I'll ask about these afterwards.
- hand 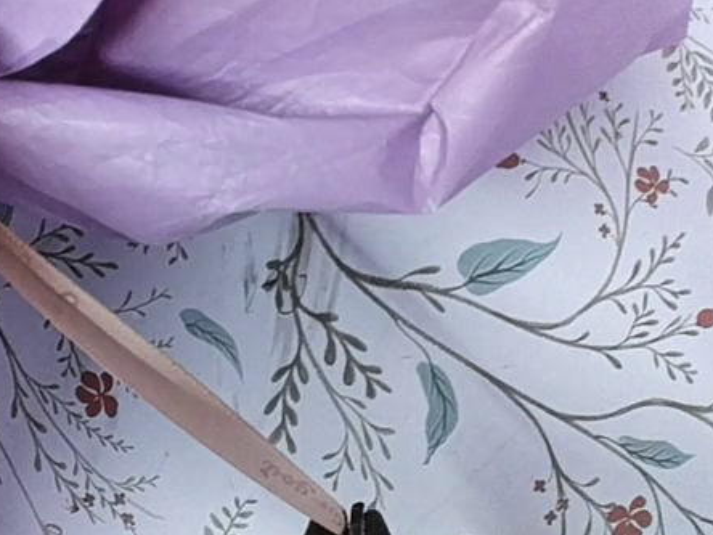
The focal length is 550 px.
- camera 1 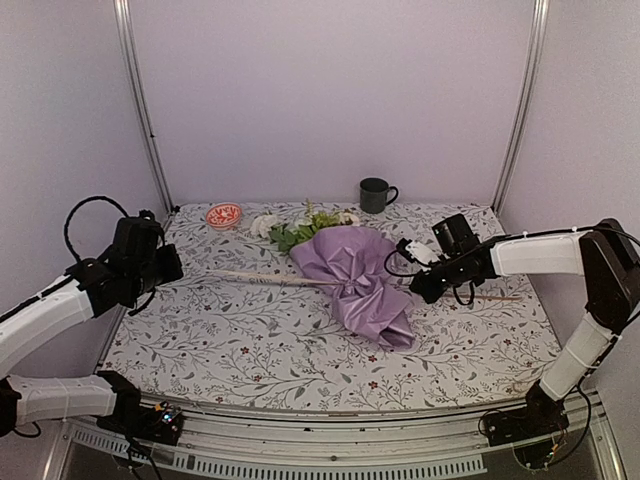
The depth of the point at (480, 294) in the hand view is fifteen centimetres.
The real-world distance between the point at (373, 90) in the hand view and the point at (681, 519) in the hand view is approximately sixteen centimetres.
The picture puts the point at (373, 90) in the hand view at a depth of ten centimetres.
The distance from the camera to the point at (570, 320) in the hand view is fifteen centimetres.
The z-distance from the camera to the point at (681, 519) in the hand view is fourteen centimetres.
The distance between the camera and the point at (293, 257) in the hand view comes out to fifteen centimetres.
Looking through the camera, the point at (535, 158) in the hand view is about sixteen centimetres away.
